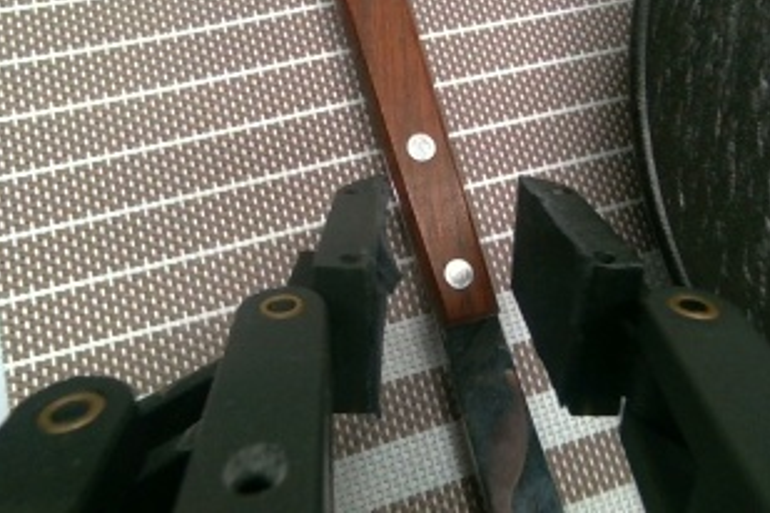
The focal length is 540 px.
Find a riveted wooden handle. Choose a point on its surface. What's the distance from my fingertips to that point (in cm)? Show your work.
Where the fingertips would meet: at (443, 223), depth ~ 11.2 cm
Riveted wooden handle: at (429, 180), depth ~ 10.1 cm
Forward = object depth - fingertip depth = 10.1 - 11.2 = -1.1 cm
Right of the fingertips ~ -0.3 cm
Down from the fingertips ~ -0.8 cm
Straight-line distance = sqrt(forward**2 + right**2 + down**2) = sqrt((-1.1)**2 + (-0.3)**2 + (-0.8)**2) = 1.4 cm
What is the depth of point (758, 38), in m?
0.122
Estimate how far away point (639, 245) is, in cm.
12.3
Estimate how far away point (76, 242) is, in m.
0.111
